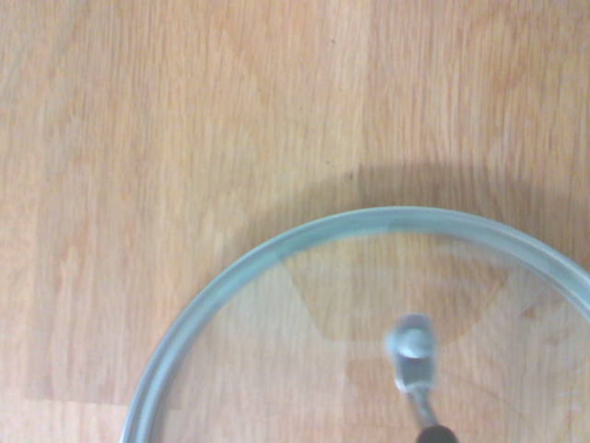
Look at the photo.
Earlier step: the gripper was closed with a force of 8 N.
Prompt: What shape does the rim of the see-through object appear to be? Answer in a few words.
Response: Round, like a circle

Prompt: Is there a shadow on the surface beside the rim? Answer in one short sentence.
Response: Yes, there is a shadow just beyond the rim.

Prompt: How much distance separates the camera from the worktop at column 183, row 120?
Response: 18.2 centimetres

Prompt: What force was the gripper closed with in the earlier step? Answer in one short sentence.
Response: The gripper was closed with a force of 8 N.

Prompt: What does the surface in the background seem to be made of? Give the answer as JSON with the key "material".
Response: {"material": "wood"}

Prompt: i need the depth for the point at column 4, row 133
Response: 18.4 centimetres

Prompt: What is the direct line distance between the point at column 10, row 137 and the worktop at column 183, row 120?
Response: 5.7 centimetres

